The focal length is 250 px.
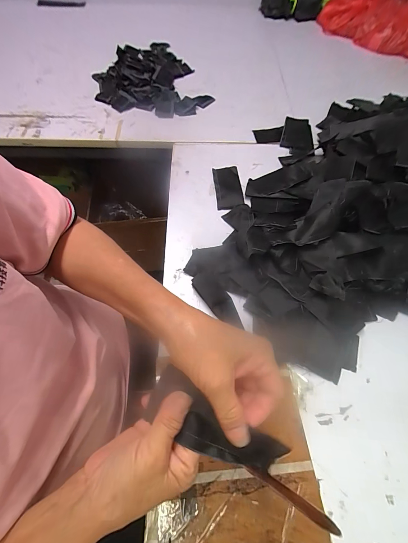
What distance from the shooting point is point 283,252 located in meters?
0.39

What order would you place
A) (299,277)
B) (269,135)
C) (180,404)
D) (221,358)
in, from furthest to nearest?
1. (269,135)
2. (299,277)
3. (180,404)
4. (221,358)

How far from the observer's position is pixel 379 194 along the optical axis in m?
0.42

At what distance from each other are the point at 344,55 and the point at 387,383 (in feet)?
3.41

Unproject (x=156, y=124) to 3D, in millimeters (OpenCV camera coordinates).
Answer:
(-126, -387, 674)

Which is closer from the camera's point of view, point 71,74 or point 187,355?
point 187,355

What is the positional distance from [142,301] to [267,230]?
0.28m

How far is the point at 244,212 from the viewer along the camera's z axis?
1.572ft

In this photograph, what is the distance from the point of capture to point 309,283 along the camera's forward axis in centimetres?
38.5

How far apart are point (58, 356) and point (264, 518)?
0.895ft

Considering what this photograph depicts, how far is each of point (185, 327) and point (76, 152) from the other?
672 mm

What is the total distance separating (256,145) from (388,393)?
21.50 inches

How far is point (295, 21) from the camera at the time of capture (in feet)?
3.50

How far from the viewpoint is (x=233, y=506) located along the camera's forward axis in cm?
26.1

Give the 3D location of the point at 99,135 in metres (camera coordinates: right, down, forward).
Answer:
(-0.254, -0.328, 0.617)

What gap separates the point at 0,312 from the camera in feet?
0.58

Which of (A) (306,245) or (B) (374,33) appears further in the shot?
(B) (374,33)

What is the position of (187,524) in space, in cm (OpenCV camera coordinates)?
(-1.7, 26.9, 25.3)

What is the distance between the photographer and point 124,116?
66.6 centimetres

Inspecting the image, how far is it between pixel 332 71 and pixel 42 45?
97.5 centimetres

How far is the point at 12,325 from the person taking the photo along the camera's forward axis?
0.18 m

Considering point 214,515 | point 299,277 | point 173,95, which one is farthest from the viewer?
point 173,95

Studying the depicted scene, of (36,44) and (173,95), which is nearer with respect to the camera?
(173,95)
